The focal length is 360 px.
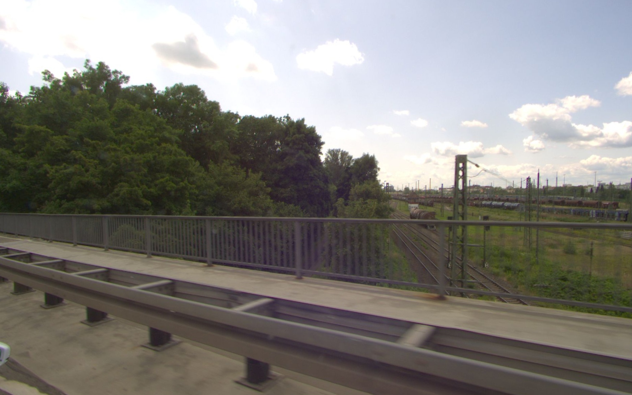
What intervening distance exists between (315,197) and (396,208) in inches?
667

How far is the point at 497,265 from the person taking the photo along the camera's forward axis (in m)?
44.1

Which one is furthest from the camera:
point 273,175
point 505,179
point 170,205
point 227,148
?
point 273,175

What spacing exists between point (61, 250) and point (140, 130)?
18.4 m

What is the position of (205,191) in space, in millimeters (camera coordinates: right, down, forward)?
(-10148, -531, 33032)

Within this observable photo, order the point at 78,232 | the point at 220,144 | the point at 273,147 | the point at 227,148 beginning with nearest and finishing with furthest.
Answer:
the point at 78,232 → the point at 220,144 → the point at 227,148 → the point at 273,147

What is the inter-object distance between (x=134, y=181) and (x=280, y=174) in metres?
31.9

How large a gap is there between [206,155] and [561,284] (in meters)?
48.8

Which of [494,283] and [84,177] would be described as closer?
[84,177]

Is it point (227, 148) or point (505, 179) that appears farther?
point (227, 148)

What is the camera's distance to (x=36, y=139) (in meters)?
21.6

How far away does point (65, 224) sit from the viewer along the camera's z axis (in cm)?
1218

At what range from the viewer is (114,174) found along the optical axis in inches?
837

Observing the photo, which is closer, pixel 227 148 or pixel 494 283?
pixel 494 283

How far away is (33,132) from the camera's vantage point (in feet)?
72.0

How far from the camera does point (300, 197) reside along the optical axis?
52.7m

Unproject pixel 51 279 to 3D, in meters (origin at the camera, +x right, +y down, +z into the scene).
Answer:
(-3.12, 0.93, 4.23)

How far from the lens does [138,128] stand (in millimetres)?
26573

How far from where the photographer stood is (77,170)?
1924cm

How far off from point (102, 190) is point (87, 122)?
20.7ft

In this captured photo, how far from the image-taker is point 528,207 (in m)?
53.5

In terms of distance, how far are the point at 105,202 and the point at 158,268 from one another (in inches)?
569

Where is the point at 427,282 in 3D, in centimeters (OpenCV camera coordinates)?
(1224, 899, 3853)
